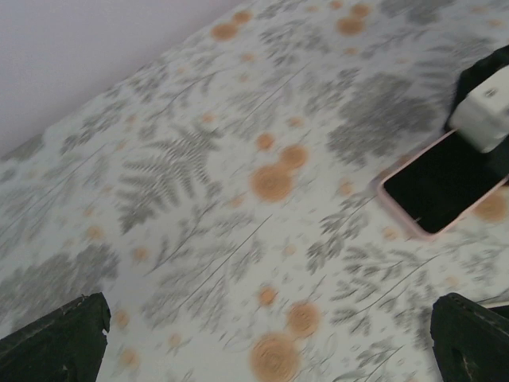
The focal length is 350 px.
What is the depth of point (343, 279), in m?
0.319
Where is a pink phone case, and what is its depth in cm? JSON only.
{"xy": [399, 214], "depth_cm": 34.6}
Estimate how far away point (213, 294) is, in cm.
31.9
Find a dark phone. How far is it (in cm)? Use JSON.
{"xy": [452, 174], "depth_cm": 35.4}
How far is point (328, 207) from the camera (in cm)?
35.5
